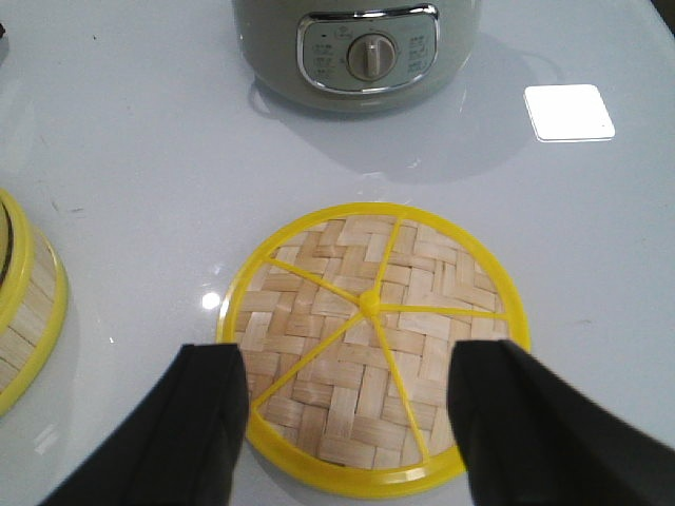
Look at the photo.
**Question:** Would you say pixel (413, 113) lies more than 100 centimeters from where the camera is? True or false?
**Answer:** false

